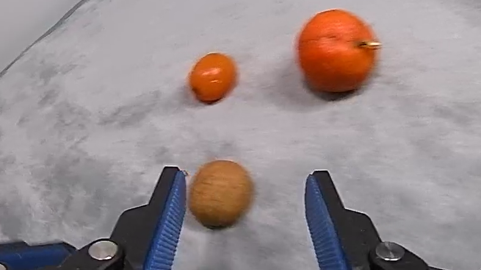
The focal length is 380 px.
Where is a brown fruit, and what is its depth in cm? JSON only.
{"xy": [220, 193], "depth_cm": 15.2}
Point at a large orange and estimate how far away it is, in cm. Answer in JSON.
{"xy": [338, 47], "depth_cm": 17.0}
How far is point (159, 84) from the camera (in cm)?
22.9
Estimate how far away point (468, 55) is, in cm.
17.5
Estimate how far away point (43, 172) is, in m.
0.206
